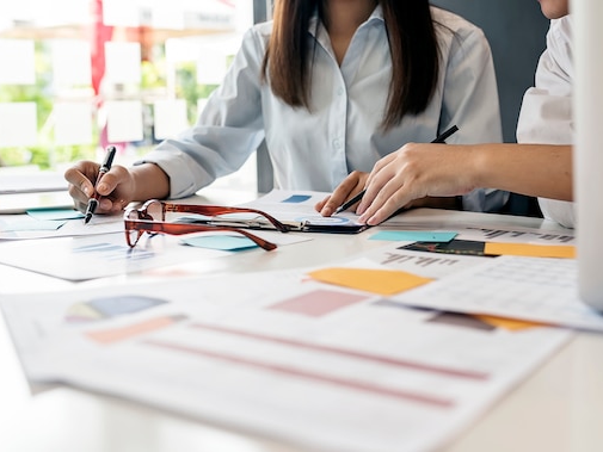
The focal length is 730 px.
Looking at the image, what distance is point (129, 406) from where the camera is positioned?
0.36m

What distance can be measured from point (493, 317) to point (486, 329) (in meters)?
0.03

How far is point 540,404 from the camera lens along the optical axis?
361 millimetres

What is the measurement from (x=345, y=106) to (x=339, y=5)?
24 centimetres

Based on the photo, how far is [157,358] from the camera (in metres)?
0.40

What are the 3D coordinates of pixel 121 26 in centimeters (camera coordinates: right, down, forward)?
(-50, -55, 201)

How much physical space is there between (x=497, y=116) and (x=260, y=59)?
1.64ft

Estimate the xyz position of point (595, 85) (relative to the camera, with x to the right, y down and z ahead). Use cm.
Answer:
(18, -9, 46)

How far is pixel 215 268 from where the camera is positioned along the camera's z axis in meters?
0.68

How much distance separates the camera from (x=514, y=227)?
3.04 ft

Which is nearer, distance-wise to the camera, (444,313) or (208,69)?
(444,313)

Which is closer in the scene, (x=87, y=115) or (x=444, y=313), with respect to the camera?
(x=444, y=313)

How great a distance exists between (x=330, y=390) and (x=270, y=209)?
755 millimetres

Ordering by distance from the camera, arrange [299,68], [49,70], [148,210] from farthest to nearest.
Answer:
[49,70] > [299,68] > [148,210]

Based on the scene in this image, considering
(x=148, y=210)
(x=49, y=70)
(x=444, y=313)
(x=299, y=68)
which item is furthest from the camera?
(x=49, y=70)

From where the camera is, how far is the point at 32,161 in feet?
6.21

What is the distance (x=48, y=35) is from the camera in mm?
1857

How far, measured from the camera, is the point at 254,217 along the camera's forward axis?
100 cm

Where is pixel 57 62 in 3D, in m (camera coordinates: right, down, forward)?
(-0.63, -0.42, 1.89)

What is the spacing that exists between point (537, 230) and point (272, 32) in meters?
0.78

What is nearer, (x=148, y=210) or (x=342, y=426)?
(x=342, y=426)

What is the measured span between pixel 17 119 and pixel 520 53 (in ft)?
4.04

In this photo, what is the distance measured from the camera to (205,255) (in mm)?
744
